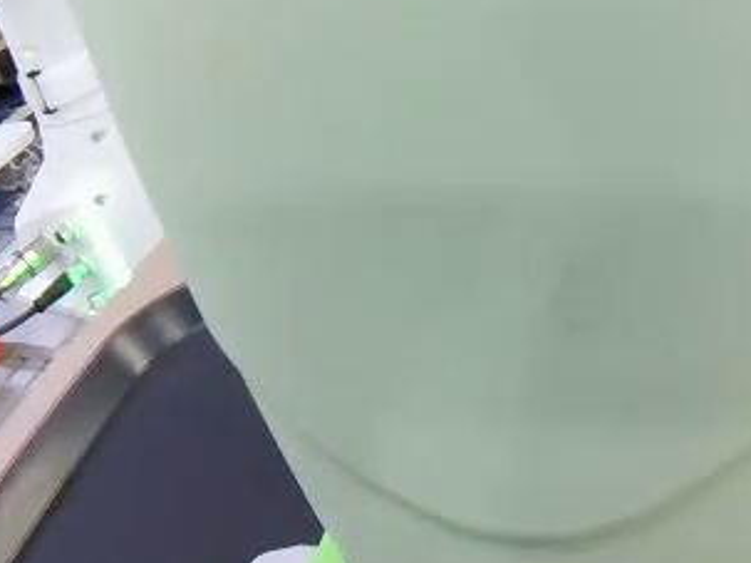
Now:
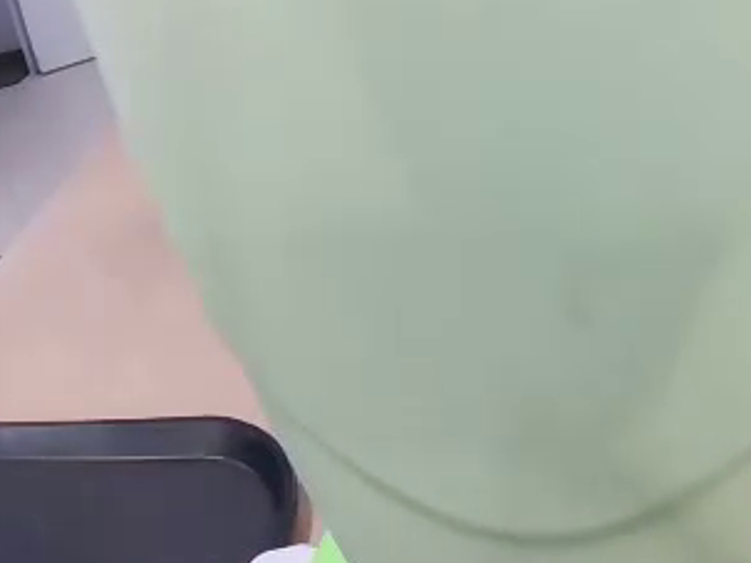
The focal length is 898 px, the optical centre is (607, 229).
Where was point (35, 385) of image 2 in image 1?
hidden
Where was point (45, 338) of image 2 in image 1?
hidden
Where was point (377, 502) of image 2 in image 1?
on the gripper
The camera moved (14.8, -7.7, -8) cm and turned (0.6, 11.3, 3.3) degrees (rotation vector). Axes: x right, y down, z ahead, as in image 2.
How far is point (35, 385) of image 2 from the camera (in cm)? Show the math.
Match in image 1: hidden, so can't triangulate
Estimated depth ≈ 41.8 cm
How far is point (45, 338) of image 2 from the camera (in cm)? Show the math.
Match in image 1: hidden, so can't triangulate
Estimated depth ≈ 45.4 cm
